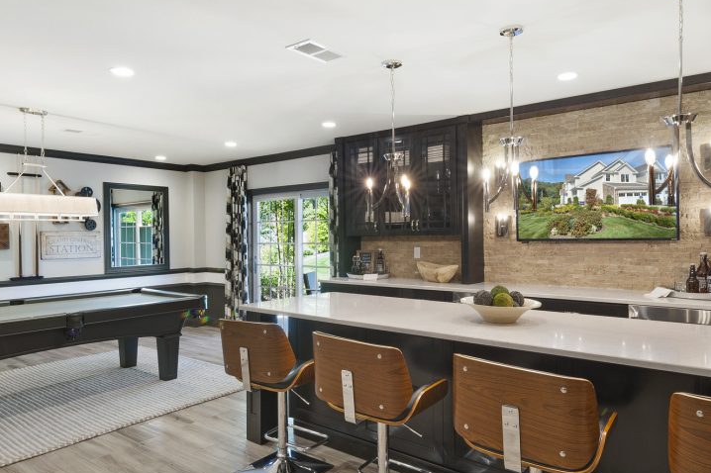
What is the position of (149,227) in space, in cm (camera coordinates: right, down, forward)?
(-327, -15, 806)

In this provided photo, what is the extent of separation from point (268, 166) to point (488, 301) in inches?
211

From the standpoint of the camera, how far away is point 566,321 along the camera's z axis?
2684 mm

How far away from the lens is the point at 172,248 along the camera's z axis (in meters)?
8.11

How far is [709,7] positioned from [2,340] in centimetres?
512

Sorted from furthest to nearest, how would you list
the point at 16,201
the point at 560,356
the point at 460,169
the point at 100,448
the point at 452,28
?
the point at 460,169
the point at 16,201
the point at 100,448
the point at 452,28
the point at 560,356

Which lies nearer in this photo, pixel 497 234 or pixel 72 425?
pixel 72 425

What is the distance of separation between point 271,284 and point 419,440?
5026 millimetres

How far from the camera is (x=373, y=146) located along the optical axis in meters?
5.82

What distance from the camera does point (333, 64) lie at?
356 cm

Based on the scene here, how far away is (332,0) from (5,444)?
371cm

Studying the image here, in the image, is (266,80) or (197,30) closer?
(197,30)

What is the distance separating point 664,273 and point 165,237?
6802 millimetres

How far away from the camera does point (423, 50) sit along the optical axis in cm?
330

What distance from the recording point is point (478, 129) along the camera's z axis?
5144 millimetres

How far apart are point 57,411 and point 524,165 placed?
184 inches

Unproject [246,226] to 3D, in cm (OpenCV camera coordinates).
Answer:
(-165, -16, 764)

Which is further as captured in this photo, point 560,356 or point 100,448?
point 100,448

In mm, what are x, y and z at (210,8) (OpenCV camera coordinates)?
(-759, -1197, 2667)

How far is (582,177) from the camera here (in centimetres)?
456

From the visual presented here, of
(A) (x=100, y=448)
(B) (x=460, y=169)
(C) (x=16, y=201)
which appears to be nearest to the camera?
(A) (x=100, y=448)

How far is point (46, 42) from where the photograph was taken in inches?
121

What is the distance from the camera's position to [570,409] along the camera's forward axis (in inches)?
70.0
